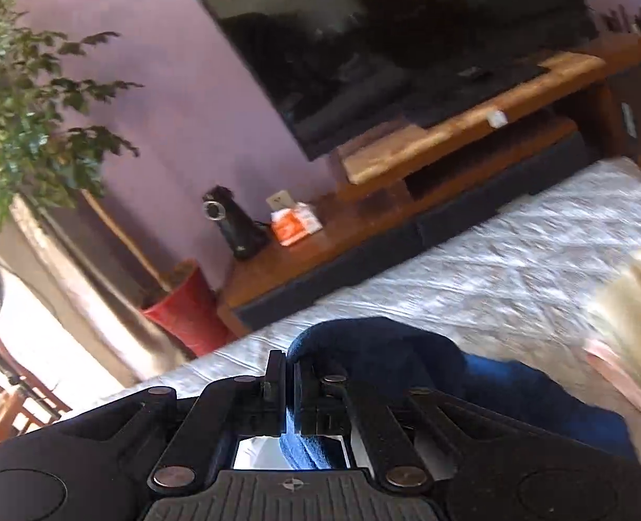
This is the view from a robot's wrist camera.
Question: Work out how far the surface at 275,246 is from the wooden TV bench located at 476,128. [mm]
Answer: Roughly 698 millimeters.

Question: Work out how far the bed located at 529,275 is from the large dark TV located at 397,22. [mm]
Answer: Roughly 800 millimeters.

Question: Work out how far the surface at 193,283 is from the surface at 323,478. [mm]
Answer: Roughly 1158 millimeters.

